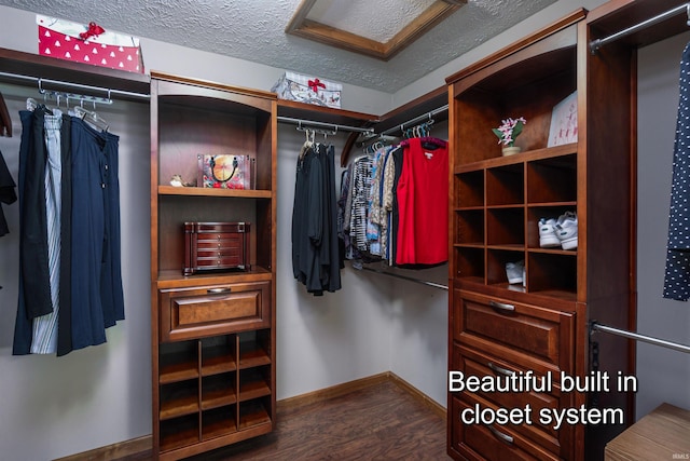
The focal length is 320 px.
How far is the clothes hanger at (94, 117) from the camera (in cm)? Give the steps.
Edges: (74, 106), (108, 130)
True size ~ 22.1 cm
Size in the image = sqrt((108 - 74)**2 + (130 - 106)**2) = 42 px
Distance from the camera = focal length * true size / size in the image = 320 * 22.1 / 42 = 168.4 cm
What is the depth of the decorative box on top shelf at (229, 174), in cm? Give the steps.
Edges: (197, 171), (254, 172)
True size ~ 31.9 cm
Size in the image = sqrt((254 - 197)**2 + (172 - 171)**2) = 57 px
Distance from the camera = focal length * true size / size in the image = 320 * 31.9 / 57 = 179.1 cm
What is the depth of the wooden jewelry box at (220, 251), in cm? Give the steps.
Edges: (184, 248), (250, 248)
True size ~ 36.8 cm
Size in the image = 250 - 184 = 66 px
Distance from the camera = focal length * true size / size in the image = 320 * 36.8 / 66 = 178.4 cm
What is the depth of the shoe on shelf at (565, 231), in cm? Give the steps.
Edges: (567, 211), (566, 250)
True size ~ 14.2 cm
Size in the image = sqrt((567 - 566)**2 + (250 - 211)**2) = 39 px
Distance from the camera = focal length * true size / size in the image = 320 * 14.2 / 39 = 116.5 cm
